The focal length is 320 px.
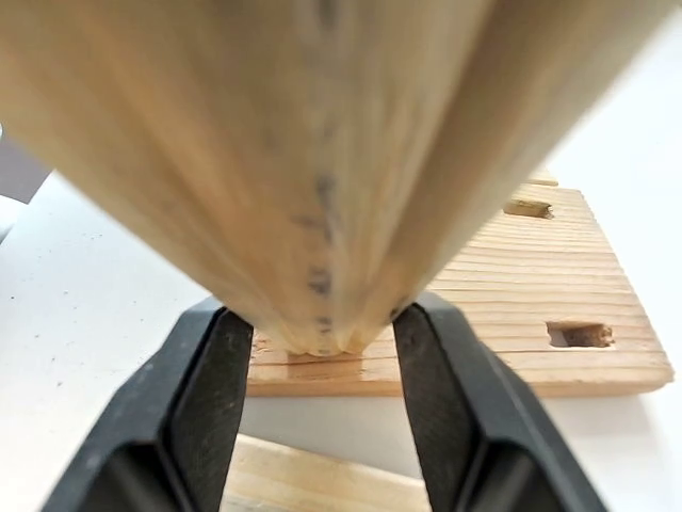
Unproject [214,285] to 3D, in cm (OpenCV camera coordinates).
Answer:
(-2.3, 0.2, 6.2)

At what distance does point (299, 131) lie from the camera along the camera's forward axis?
3.9cm

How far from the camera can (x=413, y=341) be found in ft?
0.245

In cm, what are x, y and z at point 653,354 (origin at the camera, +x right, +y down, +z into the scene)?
(13.9, 3.5, 14.0)

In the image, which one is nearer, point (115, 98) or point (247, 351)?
point (115, 98)

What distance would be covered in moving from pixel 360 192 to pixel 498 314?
122 millimetres

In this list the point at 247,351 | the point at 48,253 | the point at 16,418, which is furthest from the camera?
the point at 48,253

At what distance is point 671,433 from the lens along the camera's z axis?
0.496 ft

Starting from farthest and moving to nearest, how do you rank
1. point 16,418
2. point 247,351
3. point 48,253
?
point 48,253 > point 16,418 > point 247,351

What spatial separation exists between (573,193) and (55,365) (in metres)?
0.278

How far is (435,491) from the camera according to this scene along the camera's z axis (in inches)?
2.64

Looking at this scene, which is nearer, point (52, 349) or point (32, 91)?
point (32, 91)

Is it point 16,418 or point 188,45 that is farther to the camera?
point 16,418

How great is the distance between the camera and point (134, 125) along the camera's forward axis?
3.8cm

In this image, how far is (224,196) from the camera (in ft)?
0.153

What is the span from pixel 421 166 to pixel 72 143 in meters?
0.044

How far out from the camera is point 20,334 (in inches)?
5.95

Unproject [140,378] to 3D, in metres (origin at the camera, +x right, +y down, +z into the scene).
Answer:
(-0.036, 0.019, 0.060)

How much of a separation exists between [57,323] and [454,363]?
183 mm

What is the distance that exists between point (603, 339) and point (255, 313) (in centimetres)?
15.5

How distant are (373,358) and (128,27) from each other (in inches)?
4.23

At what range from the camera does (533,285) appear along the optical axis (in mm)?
153

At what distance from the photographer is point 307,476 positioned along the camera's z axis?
113 mm
